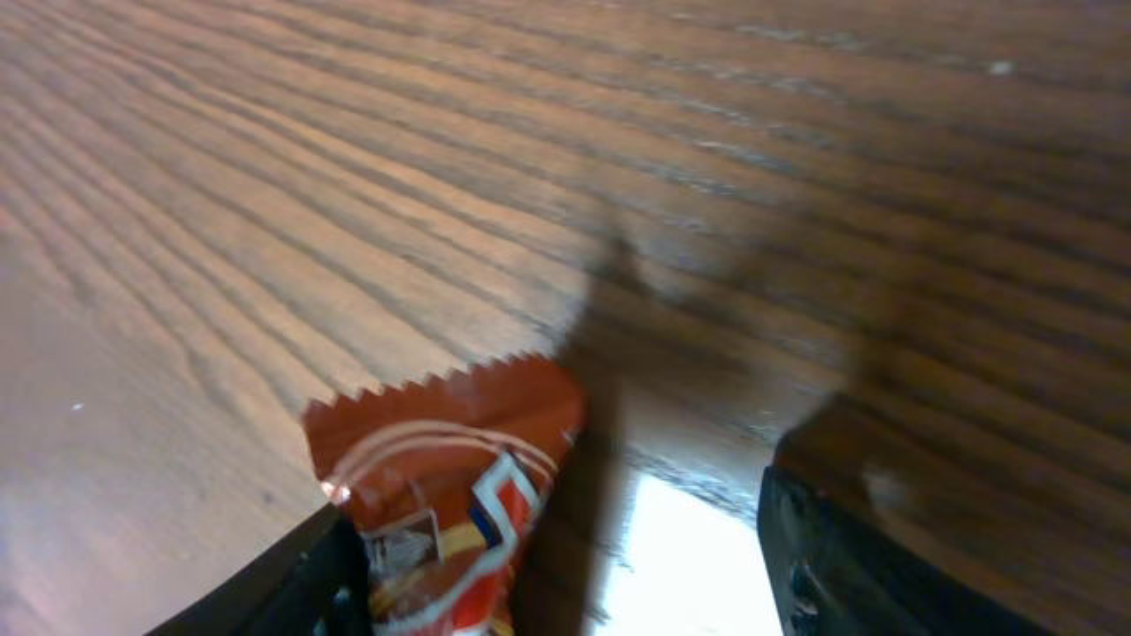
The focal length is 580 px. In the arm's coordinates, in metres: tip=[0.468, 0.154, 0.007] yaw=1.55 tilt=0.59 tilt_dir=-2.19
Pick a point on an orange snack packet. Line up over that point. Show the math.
Orange snack packet: pixel (437, 451)
Where the gripper would land: (609, 484)
Offset right in the picture ~ -0.012 m
Offset up in the picture ~ 0.016 m
Picture right, in the arm's axes = (cos(yaw), sin(yaw)) = (cos(1.55), sin(1.55)) = (0.021, 1.000)
Picture up, in the arm's axes = (-sin(yaw), cos(yaw)) = (-1.000, 0.021)
Move = offset right * picture right + offset up * picture up = -0.012 * (0.021, 1.000) + 0.016 * (-1.000, 0.021) = (-0.016, -0.012) m
Target = tip + move = (0.468, 0.154) + (-0.016, -0.012) = (0.452, 0.142) m
Distance to move = sqrt((-0.016)**2 + (-0.012)**2) = 0.02000 m
Already lined up (within 0.02 m)? 0.02000 >= 0.02, so no
